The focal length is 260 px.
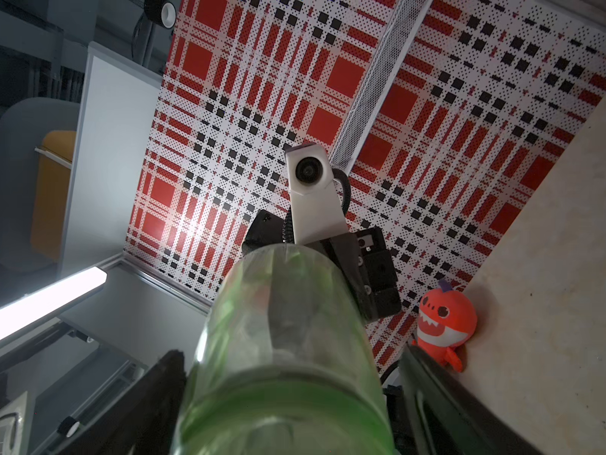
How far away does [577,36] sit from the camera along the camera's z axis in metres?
0.545

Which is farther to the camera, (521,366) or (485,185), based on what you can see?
(485,185)

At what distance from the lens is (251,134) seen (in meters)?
0.685

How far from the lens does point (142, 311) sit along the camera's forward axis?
886mm

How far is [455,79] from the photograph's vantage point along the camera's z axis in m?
0.594

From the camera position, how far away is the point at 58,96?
164.1cm

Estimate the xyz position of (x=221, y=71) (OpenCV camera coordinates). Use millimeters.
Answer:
(-217, -385, 657)

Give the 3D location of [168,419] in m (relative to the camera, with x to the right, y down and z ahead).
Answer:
(-0.047, 0.062, 0.087)

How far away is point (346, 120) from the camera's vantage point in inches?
24.13

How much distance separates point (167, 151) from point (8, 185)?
1.386 m

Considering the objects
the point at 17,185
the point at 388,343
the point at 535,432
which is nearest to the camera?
the point at 535,432

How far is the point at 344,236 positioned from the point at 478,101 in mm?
613

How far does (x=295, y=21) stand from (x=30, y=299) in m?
0.877

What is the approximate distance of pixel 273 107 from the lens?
2.166 feet

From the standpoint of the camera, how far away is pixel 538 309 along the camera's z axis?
447mm

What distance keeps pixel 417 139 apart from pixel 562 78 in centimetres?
30.4

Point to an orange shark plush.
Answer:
(444, 319)

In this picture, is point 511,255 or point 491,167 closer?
point 511,255
